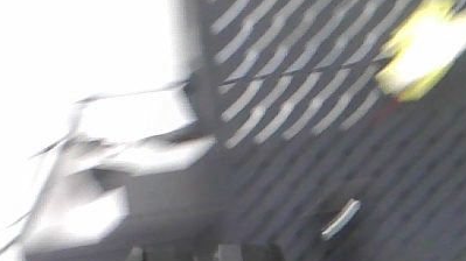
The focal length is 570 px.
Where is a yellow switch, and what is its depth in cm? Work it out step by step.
Pixel: (429, 49)
Opposite edges: (402, 24), (449, 67)
Apparent size = sqrt((449 - 402)^2 + (67 - 24)^2) = 64 px
Real size: about 3.5 cm
Distance from the camera = focal length * real size / apparent size = 570 * 3.5 / 64 = 31.2 cm
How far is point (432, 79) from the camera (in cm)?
31.5
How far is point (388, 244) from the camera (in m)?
0.348
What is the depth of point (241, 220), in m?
0.340
